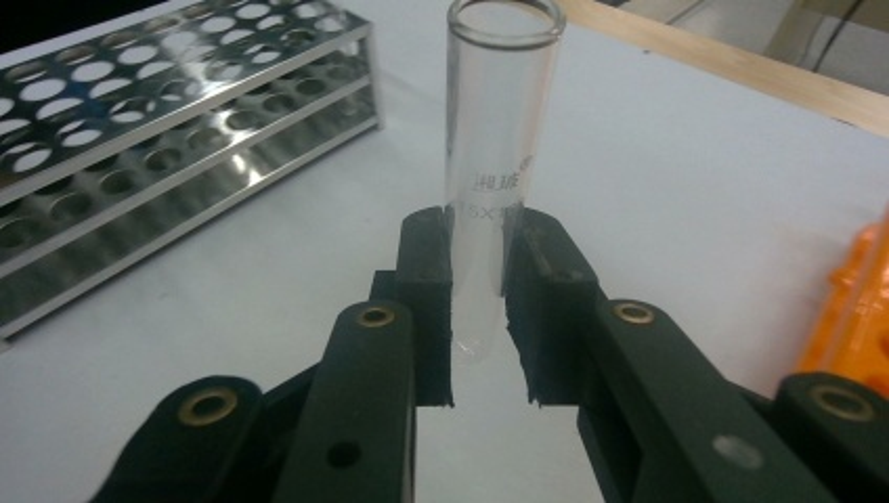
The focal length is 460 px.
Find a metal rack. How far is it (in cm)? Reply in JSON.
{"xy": [93, 156], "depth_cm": 19.5}
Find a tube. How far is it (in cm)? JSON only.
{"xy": [502, 122], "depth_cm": 7.0}
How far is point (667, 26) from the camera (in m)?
0.44
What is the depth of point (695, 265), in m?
0.24
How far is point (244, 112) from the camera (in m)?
0.25
